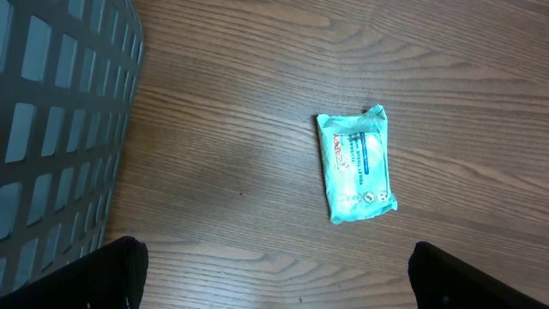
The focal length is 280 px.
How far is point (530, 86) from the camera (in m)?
0.353
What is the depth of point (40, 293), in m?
0.059
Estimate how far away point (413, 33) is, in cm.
33.0
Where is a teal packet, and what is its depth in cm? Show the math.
Location: (353, 134)
Edge pixels: (351, 115), (364, 218)
Size in pixels = sqrt((364 - 351)**2 + (218 - 115)**2) = 104 px
Physical size ~ 12.0 cm
Distance = focal length * physical size / size in pixels = 280 * 12.0 / 104 = 32.3 cm
